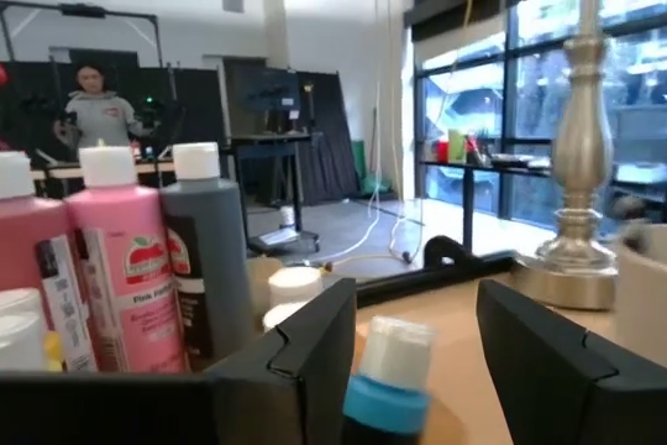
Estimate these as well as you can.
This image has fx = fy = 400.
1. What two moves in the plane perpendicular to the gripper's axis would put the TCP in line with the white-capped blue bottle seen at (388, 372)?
0.007 m left / 0.042 m down.
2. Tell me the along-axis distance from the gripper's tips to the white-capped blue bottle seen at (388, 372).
Approx. 0.019 m.
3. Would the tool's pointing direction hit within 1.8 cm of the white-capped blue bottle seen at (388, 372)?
No
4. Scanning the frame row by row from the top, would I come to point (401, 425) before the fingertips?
No.
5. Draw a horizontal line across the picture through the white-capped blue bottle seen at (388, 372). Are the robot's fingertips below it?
No.
